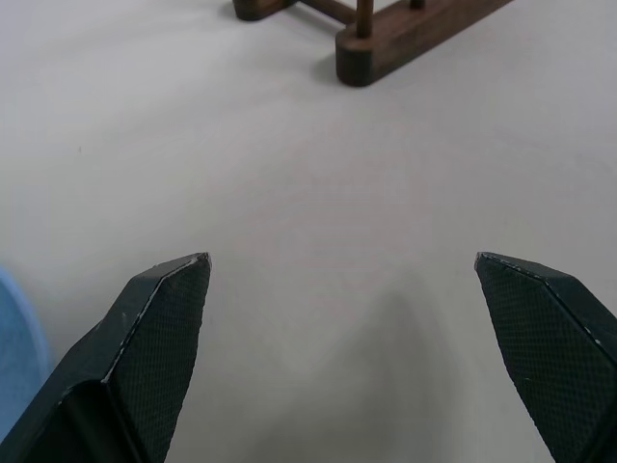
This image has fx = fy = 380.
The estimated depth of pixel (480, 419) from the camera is 9.9 cm.
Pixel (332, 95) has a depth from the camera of 18.8 cm.
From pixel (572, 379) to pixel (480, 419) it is 4.1 cm.
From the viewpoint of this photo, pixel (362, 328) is 11.8 cm away.
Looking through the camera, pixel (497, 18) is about 21.5 cm away.
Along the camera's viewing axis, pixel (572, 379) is 6.5 cm out.
